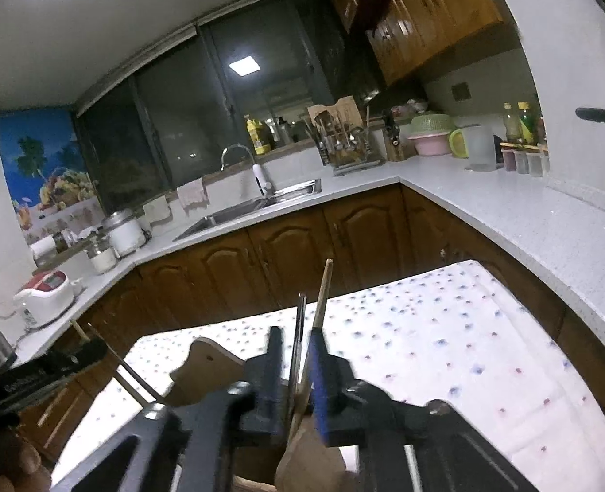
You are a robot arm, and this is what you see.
[request] Distance from camera: which is greater, the spot at pixel column 211, row 366 or the spot at pixel column 315, row 242?
[reply] The spot at pixel column 315, row 242.
[request] the depth at the spot at pixel column 136, row 332, in feet?
[reply] I'd estimate 3.8 ft.
[request] In this image, which is closer: the spot at pixel column 184, row 231 or the spot at pixel column 442, row 148?
[reply] The spot at pixel column 442, row 148 is closer to the camera.
[request] Any idea how far the spot at pixel column 233, row 32 is from the spot at pixel column 211, row 366, in feet?
[reply] The distance is about 6.9 ft.
[request] Let me check the distance from the spot at pixel column 136, row 332 to the spot at pixel column 442, row 148. (Unit: feet)
[reply] About 6.1 ft apart.
[request] Checking: how far is the spot at pixel column 233, row 32 from my camera right now, in feet?
[reply] The depth is 4.8 ft.
